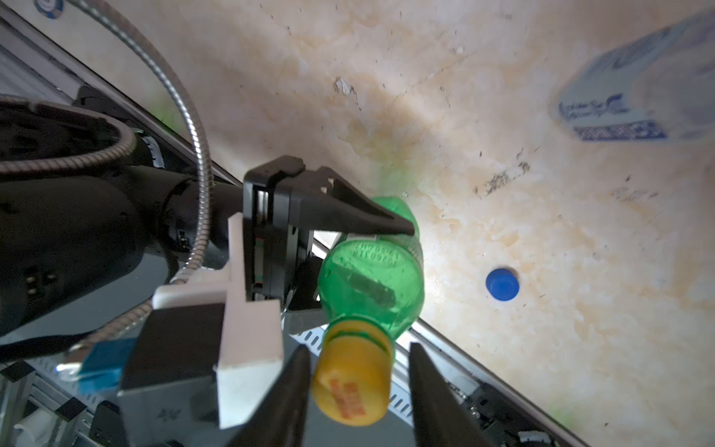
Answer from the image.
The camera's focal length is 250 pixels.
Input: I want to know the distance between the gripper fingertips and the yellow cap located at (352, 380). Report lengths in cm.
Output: 1.0cm.
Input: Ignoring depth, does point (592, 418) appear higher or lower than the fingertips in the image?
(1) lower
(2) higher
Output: (1) lower
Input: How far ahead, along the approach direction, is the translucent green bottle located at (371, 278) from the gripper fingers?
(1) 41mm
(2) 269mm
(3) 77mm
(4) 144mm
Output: (1) 41mm
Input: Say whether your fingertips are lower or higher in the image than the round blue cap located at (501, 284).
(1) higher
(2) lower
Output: (2) lower
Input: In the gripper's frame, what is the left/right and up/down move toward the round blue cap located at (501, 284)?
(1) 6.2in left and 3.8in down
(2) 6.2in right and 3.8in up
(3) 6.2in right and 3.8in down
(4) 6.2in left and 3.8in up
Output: (3) 6.2in right and 3.8in down
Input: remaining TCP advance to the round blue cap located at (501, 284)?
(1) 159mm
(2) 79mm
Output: (1) 159mm
